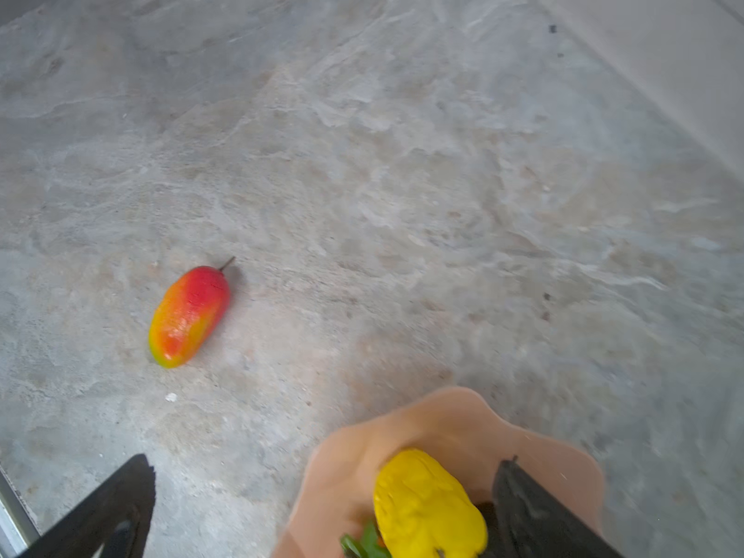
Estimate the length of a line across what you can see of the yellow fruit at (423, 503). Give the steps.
True size: about 6.4 cm
Edges: (374, 503), (472, 503)
Size in the image = 472 - 374 = 98 px
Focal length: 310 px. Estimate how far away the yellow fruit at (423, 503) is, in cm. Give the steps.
Distance = focal length * true size / size in the image = 310 * 6.4 / 98 = 20.2 cm
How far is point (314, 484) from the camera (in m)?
0.247
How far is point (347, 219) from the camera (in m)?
0.317
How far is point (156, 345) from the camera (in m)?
0.248
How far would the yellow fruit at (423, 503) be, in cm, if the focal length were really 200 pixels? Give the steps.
Distance = focal length * true size / size in the image = 200 * 6.4 / 98 = 13.1 cm
